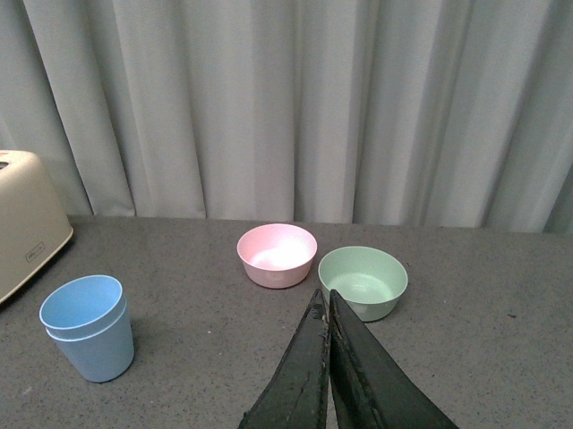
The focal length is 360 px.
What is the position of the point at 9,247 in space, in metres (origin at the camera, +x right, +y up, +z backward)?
(-0.385, -0.039, -0.490)

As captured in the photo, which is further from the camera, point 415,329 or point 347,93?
point 347,93

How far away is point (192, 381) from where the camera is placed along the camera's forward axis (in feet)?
1.284

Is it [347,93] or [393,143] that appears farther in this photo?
[393,143]

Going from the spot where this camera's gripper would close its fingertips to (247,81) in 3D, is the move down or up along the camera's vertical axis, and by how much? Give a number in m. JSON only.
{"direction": "up", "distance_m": 0.235}

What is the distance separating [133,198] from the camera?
0.704 m

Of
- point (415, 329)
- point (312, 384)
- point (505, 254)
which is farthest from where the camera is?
point (505, 254)

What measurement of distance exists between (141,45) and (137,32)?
1.7cm

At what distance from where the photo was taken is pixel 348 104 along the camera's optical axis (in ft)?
1.861

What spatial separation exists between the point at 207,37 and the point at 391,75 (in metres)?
0.297

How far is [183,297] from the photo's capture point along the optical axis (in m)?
0.507

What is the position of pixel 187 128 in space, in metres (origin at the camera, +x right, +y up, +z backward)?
(-0.169, 0.154, -0.603)

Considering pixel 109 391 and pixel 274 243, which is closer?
pixel 109 391

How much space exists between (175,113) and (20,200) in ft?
0.845

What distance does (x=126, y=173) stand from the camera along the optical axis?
67.8 centimetres

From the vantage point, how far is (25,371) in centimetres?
40.5

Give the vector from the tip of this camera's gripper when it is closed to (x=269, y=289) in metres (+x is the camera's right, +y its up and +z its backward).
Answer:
(-0.034, -0.080, -0.421)

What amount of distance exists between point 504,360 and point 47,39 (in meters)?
0.748

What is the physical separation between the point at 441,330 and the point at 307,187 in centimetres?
34.4

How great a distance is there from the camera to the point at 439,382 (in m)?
0.391

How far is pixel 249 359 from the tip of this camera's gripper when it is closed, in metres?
0.349

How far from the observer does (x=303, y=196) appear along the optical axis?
0.693 metres

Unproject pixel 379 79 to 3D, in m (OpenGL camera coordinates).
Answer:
(0.152, 0.232, -0.587)

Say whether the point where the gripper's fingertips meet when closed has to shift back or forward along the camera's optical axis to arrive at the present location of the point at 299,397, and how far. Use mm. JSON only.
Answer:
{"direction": "back", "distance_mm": 38}

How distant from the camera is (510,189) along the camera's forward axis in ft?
2.190

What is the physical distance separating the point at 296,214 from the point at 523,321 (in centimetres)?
41.1

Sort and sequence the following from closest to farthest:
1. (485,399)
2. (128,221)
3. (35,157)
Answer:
(485,399), (35,157), (128,221)
